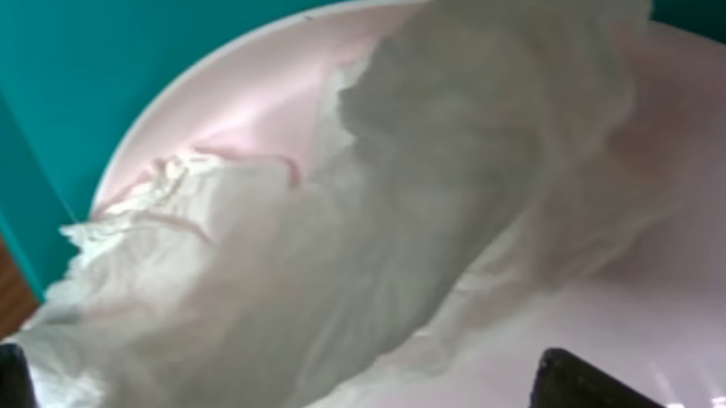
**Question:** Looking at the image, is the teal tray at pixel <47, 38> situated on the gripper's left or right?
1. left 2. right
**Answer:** 1

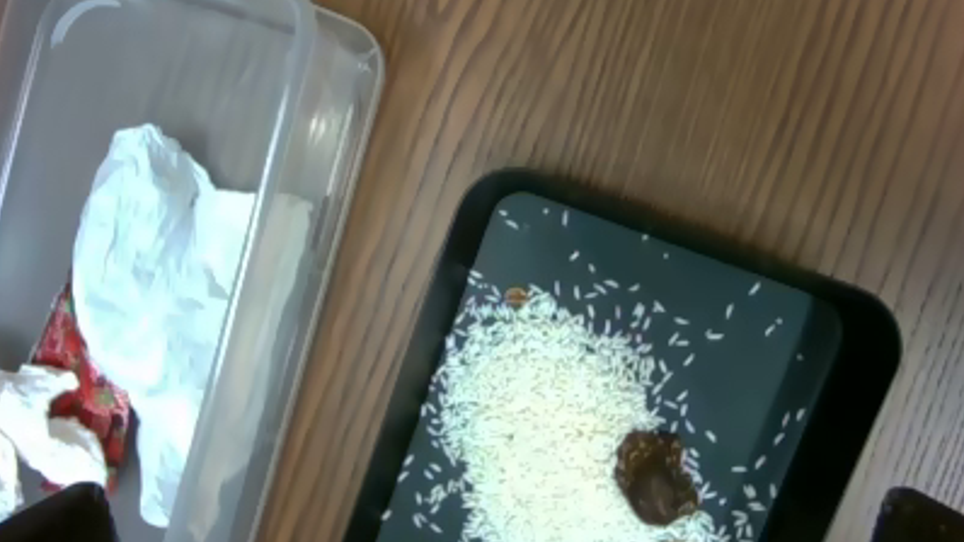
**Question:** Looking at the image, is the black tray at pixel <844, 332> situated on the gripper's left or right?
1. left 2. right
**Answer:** 2

